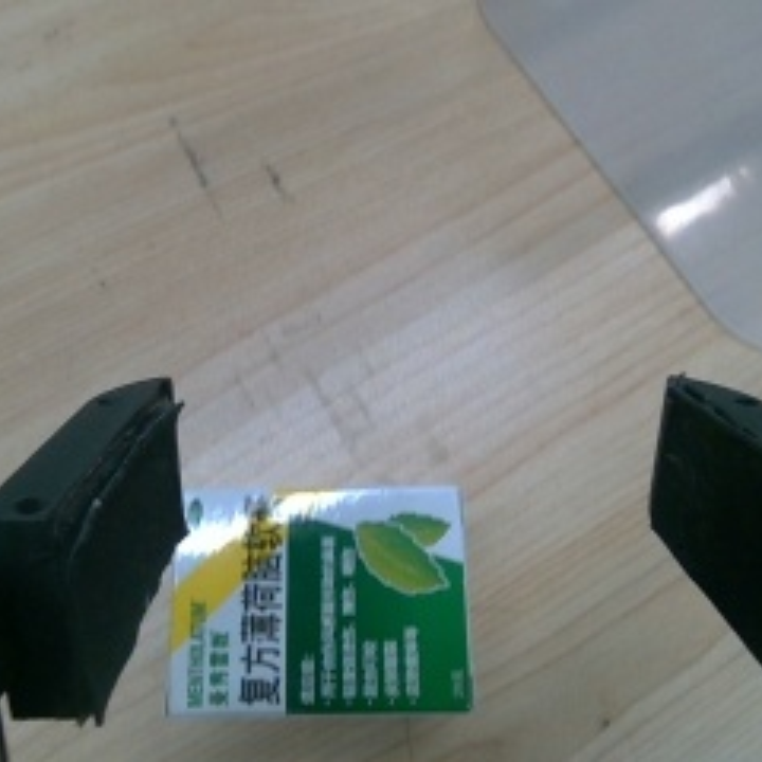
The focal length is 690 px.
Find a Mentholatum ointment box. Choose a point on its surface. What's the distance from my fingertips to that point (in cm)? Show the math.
Where the fingertips would meet: pixel (408, 420), depth ~ 11.2 cm
Mentholatum ointment box: pixel (319, 585), depth ~ 13.7 cm
Forward = object depth - fingertip depth = 13.7 - 11.2 = 2.5 cm
Right of the fingertips ~ -1.5 cm
Down from the fingertips ~ 3.4 cm
Distance = sqrt(forward**2 + right**2 + down**2) = sqrt(2.5**2 + (-1.5)**2 + 3.4**2) = 4.5 cm
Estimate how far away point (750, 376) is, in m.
0.196
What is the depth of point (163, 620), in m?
0.178
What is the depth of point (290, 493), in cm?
14.3
